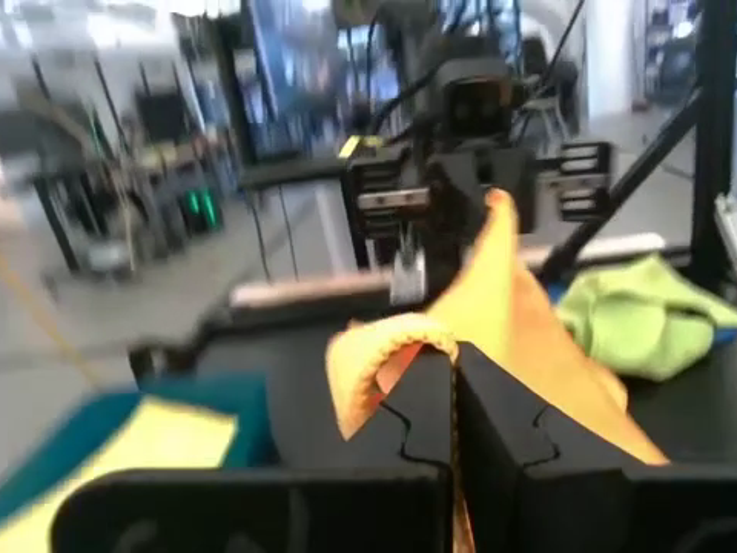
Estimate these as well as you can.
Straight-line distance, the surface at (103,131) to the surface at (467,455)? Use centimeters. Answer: approx. 473.4cm
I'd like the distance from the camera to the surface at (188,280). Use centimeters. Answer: approx. 380.2cm
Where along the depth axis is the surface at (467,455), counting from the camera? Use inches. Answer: approx. 3.3in
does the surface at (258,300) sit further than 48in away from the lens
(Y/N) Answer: N
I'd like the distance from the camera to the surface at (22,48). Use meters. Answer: approx. 3.841m
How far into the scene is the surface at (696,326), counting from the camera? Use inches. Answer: approx. 18.3in
